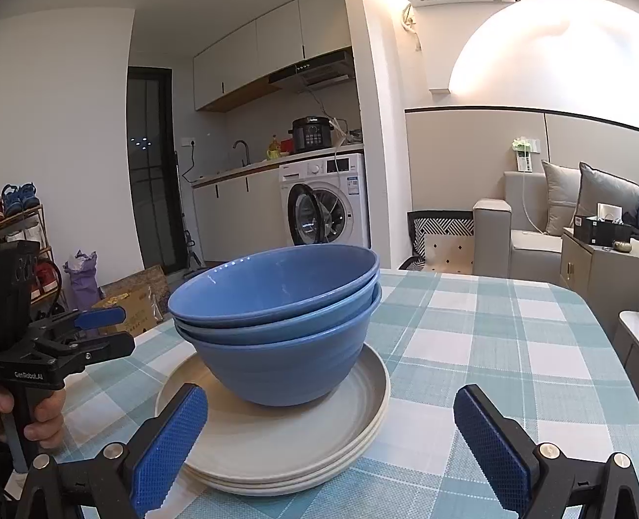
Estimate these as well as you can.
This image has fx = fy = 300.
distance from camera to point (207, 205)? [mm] Approx. 2650 mm.
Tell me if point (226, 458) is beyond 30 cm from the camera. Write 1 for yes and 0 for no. 0
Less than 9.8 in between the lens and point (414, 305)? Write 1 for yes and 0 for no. 0
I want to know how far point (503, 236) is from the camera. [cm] Approx. 118.3 cm.
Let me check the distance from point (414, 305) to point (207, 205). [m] Approx. 2.572 m.
